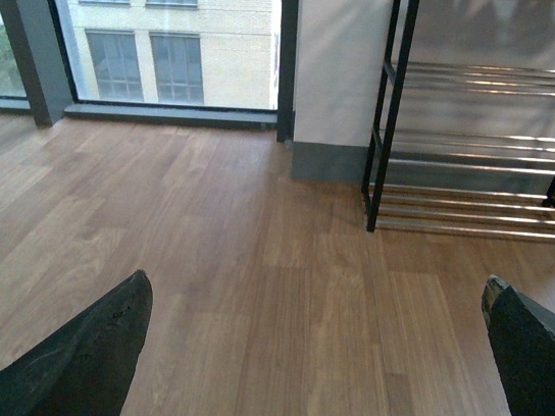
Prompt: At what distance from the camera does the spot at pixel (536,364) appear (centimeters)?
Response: Around 7.8 cm.

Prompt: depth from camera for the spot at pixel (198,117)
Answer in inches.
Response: Around 58.8 in.

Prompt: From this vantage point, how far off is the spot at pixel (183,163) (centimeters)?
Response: Around 119.4 cm.

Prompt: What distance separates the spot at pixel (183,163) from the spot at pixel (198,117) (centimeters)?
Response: Around 36.0 cm.

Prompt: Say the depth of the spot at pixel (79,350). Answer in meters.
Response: Around 0.070 m.

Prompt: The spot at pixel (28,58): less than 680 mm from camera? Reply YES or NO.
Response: NO.

